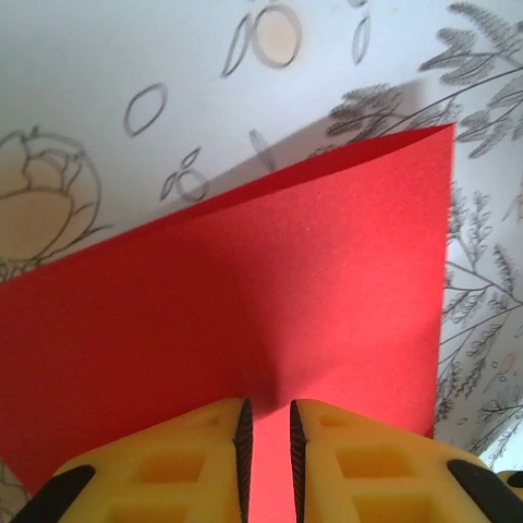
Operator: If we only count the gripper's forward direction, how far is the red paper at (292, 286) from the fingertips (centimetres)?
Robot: 0.6 centimeters
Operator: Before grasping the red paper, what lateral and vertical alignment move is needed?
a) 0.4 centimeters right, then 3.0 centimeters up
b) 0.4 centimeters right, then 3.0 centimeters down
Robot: a
